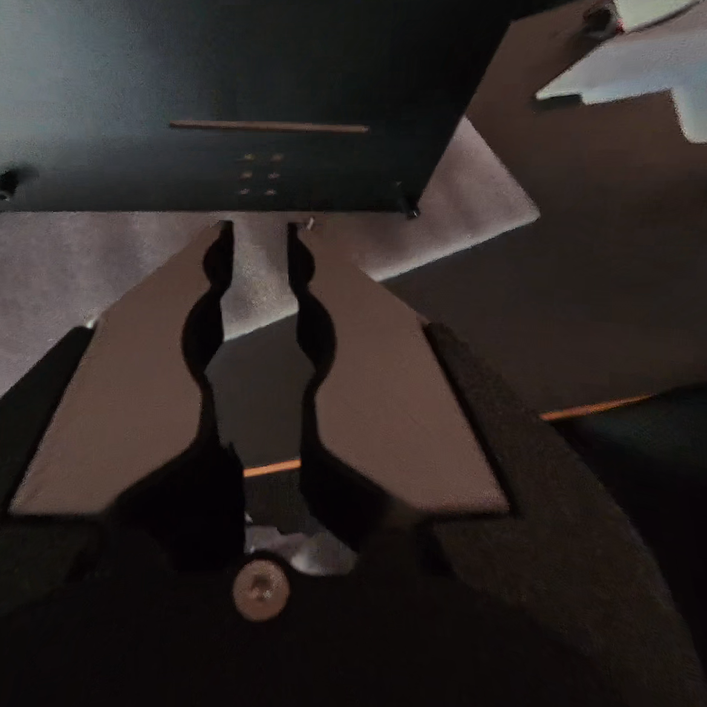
(1) Seen from the camera, which is farther off, the spot at pixel column 61, row 278 or the spot at pixel column 155, row 117?
Solution: The spot at pixel column 61, row 278
(2) Roughly how much farther back than the spot at pixel column 193, row 496 is the spot at pixel column 573, row 143?
Solution: About 17.1 cm
(3) Say the depth of the spot at pixel column 146, row 13.
Solution: About 10.6 cm
(4) what is distance of the spot at pixel column 508, row 409 to the camera
Solution: About 8.6 cm
(5) From the camera, how far is the spot at pixel column 248, row 22?
Solution: About 11.7 cm
